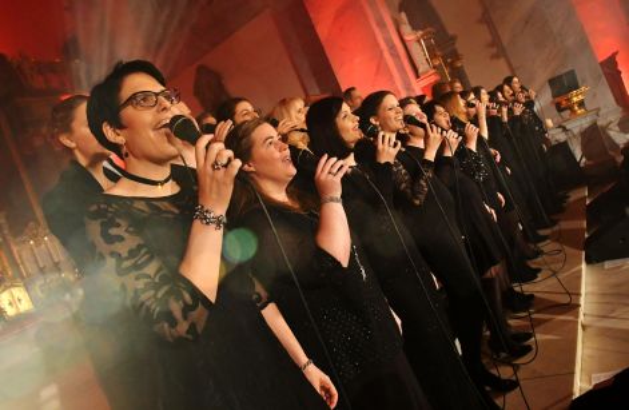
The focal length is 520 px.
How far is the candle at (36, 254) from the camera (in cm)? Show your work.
Opposite edges: (30, 241), (43, 270)
Real size ~ 35.7 cm
Apparent size = sqrt((43 - 30)**2 + (270 - 241)**2) = 32 px
Depth = focal length * real size / apparent size = 520 * 35.7 / 32 = 580.1 cm
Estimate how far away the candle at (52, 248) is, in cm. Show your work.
Opposite edges: (47, 235), (57, 263)
Real size ~ 32.4 cm
Apparent size = sqrt((57 - 47)**2 + (263 - 235)**2) = 30 px
Depth = focal length * real size / apparent size = 520 * 32.4 / 30 = 561.6 cm
